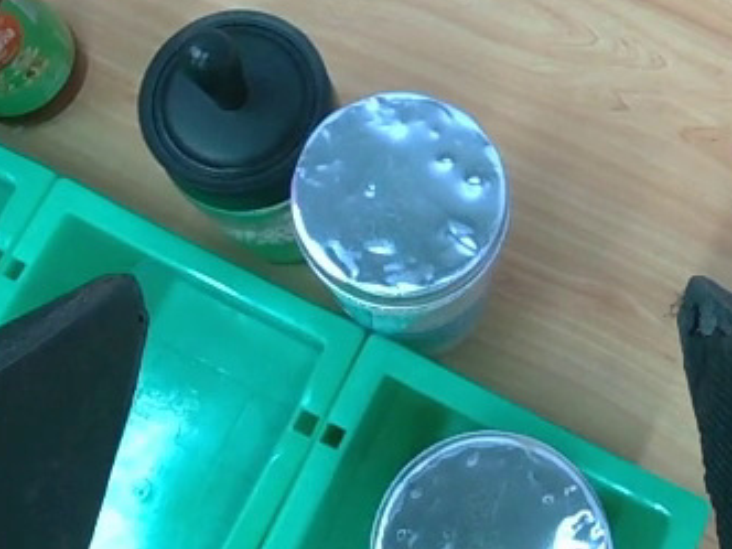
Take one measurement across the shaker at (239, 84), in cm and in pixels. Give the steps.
Real span ≈ 6.7 cm
Opposite edges: (211, 214), (256, 11)
Span in pixels = sqrt((256 - 211)^2 + (214 - 11)^2) = 208 px
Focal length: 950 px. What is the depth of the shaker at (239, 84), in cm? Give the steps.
Distance from the camera = focal length * real span / span in pixels = 950 * 6.7 / 208 = 30.6 cm
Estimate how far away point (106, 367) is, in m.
0.135
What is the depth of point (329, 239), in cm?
24.5
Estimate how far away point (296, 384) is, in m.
0.379
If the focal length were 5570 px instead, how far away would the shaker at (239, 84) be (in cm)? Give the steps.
Distance from the camera = focal length * real span / span in pixels = 5570 * 6.7 / 208 = 179.4 cm
